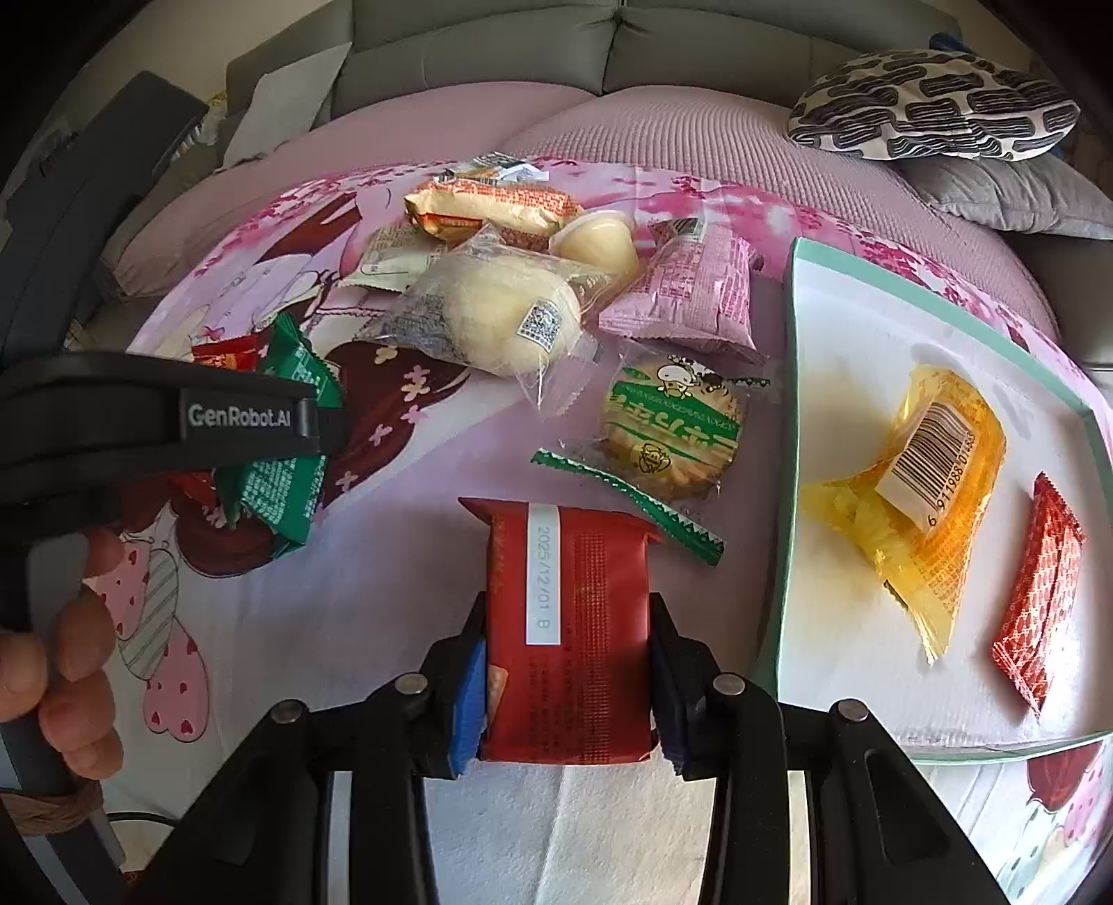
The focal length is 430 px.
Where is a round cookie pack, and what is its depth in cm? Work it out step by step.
Location: (668, 432)
Edges: (605, 399), (735, 455)
Size in the image = sqrt((735 - 605)^2 + (455 - 399)^2) = 142 px
True size: about 4.7 cm
Distance from the camera = focal length * true size / size in the image = 430 * 4.7 / 142 = 14.2 cm
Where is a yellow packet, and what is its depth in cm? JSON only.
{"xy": [912, 488], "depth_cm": 9.5}
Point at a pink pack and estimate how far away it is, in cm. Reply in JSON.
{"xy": [689, 293], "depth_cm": 14.7}
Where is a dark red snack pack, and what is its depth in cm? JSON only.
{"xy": [567, 627], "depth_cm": 9.7}
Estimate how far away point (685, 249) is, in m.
0.154
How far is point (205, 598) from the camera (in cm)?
13.6
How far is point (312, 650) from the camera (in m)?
0.128
